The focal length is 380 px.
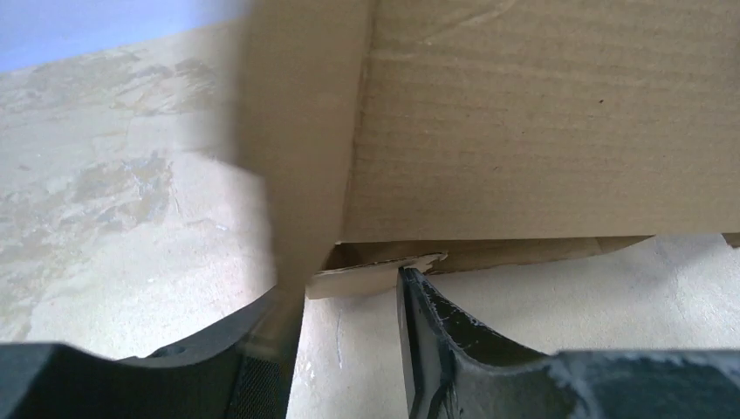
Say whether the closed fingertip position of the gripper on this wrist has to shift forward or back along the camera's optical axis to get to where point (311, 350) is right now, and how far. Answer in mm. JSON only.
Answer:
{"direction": "forward", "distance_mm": 54}

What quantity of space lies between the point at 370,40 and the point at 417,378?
2.92 inches

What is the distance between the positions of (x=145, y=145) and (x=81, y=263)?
0.12 meters

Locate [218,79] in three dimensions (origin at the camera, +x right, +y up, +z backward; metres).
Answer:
(-0.158, 0.134, -0.375)

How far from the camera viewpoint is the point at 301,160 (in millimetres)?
75

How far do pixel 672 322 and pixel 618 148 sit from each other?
0.539 ft

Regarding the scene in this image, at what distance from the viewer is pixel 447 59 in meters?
0.08

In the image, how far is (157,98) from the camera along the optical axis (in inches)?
14.18

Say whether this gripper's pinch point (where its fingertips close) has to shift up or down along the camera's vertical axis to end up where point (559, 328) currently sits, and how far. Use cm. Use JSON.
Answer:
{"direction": "down", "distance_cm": 3.9}

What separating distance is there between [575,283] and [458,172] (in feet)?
0.54

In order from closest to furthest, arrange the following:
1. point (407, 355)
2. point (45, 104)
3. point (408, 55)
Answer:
1. point (408, 55)
2. point (407, 355)
3. point (45, 104)

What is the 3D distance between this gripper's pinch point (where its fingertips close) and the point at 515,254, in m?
0.12

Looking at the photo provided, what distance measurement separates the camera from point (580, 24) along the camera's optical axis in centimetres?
7.9

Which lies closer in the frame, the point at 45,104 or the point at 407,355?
the point at 407,355

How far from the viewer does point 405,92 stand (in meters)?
0.08

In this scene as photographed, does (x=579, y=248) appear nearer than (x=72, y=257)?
Yes

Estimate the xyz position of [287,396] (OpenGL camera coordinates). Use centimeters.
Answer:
(-2.5, -5.2, -10.6)

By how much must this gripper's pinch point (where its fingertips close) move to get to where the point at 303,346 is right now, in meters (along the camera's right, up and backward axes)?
(-0.032, -0.049, -0.056)

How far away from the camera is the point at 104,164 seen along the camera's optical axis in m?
0.30

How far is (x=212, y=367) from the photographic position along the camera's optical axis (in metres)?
0.06

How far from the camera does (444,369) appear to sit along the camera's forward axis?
0.198 feet

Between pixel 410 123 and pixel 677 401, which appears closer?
pixel 677 401

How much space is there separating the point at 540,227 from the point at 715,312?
175 mm

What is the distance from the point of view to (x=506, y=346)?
0.249 ft

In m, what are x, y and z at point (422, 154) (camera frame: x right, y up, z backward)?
(0.011, 0.014, -0.092)

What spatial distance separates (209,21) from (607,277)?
20.04 inches

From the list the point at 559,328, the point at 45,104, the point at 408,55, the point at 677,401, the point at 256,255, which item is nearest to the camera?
the point at 677,401
